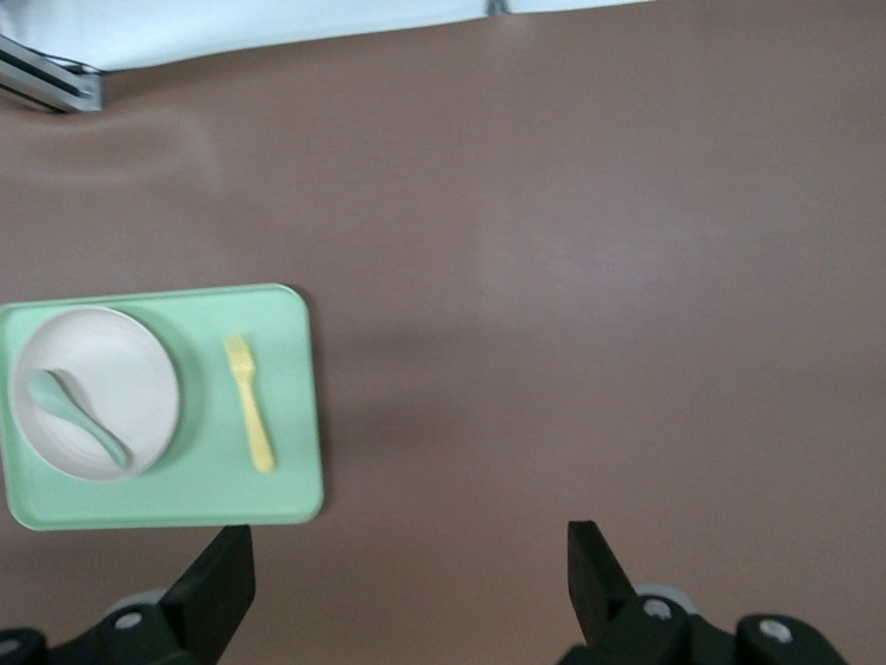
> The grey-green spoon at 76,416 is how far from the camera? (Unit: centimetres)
Somewhere near 60.1 cm.
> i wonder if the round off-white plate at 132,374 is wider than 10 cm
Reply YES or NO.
YES
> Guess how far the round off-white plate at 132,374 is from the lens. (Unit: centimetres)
Looks like 60.4 cm.
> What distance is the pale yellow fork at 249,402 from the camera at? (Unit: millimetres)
The pale yellow fork at 249,402 sits about 595 mm away.
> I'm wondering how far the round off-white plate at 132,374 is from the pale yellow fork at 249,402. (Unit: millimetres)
It's about 142 mm.
